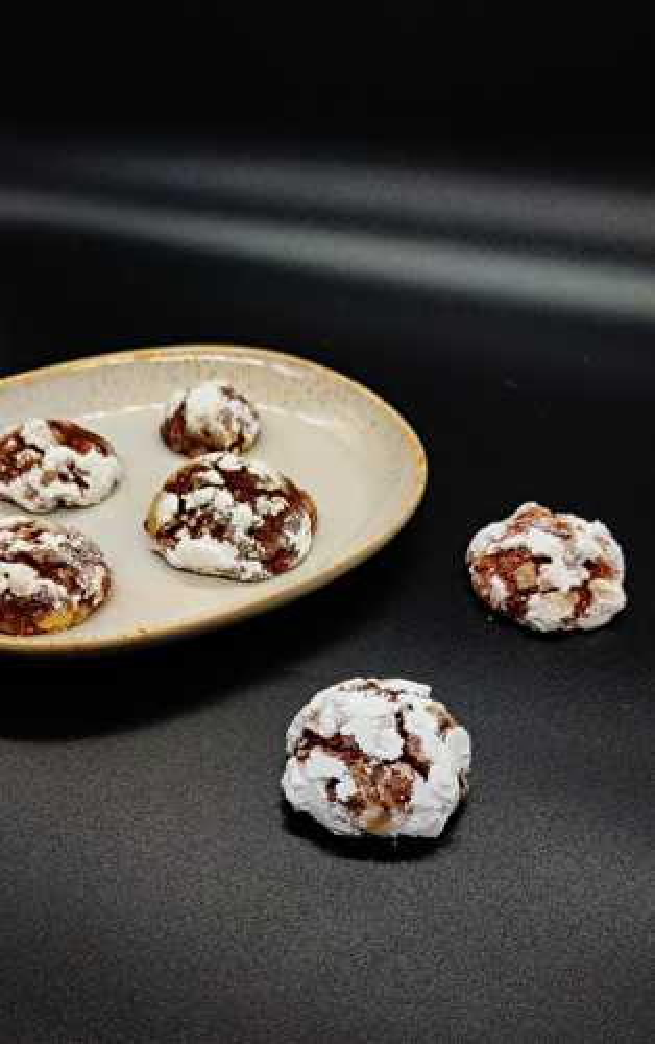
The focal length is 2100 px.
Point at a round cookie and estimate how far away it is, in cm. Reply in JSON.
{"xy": [376, 758], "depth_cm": 52.7}
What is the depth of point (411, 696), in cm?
54.2
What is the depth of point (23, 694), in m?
0.573
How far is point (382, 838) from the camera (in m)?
0.533
